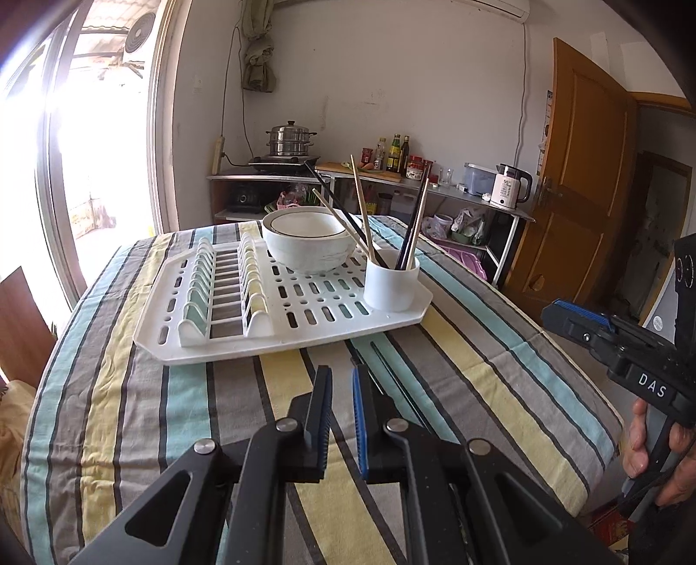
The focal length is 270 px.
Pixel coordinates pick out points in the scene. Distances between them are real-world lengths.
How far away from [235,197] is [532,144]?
2034mm

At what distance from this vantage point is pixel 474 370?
28.7 centimetres

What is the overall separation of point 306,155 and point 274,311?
4.621ft

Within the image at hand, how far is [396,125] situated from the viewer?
1410mm

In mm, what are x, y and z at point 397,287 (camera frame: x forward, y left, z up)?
(324, -65, 21)

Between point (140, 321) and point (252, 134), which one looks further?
point (252, 134)

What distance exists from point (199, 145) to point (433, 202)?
150.1 centimetres

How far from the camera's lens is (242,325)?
302mm

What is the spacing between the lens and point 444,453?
69 millimetres

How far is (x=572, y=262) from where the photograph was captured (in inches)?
50.70

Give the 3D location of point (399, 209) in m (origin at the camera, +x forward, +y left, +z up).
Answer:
(1.581, -0.342, 0.596)

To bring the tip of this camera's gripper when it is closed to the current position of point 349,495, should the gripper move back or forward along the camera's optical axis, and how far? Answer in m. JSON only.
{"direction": "forward", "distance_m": 0.035}

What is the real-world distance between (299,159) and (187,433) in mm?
1427

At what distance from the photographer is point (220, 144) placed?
1.228 meters

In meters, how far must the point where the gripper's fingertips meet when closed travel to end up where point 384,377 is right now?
0.151

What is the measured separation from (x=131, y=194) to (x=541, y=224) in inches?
97.40

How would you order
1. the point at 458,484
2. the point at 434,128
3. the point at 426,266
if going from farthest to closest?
1. the point at 434,128
2. the point at 426,266
3. the point at 458,484

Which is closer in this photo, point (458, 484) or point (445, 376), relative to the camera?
point (458, 484)

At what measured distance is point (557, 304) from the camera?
0.457 ft

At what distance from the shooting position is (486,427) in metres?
0.222

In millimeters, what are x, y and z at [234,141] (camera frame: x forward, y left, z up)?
(1394, 712, 1053)

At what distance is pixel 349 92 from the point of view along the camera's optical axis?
4.390ft

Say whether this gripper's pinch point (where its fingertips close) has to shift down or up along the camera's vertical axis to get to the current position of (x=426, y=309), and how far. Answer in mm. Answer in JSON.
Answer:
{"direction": "up", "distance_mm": 28}

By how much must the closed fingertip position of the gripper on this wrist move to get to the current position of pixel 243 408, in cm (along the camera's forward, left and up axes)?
(8.9, 9.2, -6.1)

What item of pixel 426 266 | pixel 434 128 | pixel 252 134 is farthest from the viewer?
pixel 252 134

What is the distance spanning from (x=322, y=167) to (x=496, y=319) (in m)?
1.195

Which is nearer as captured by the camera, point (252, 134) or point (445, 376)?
point (445, 376)
